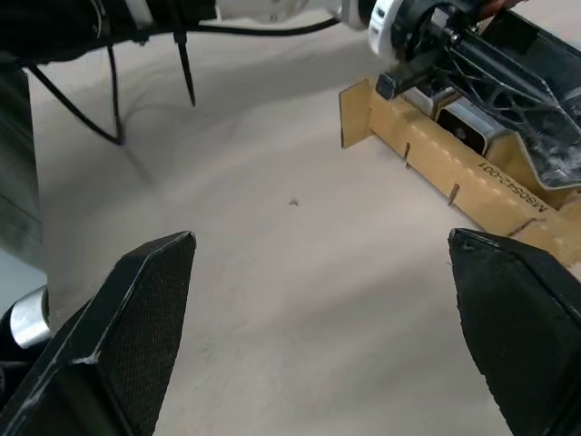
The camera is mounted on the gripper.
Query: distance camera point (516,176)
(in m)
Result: 0.219m
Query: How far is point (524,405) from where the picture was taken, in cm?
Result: 6.7cm
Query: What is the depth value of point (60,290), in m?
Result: 0.258m
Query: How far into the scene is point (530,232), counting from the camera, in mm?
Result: 192mm
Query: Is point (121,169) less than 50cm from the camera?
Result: yep
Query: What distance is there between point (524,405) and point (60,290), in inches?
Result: 11.2in
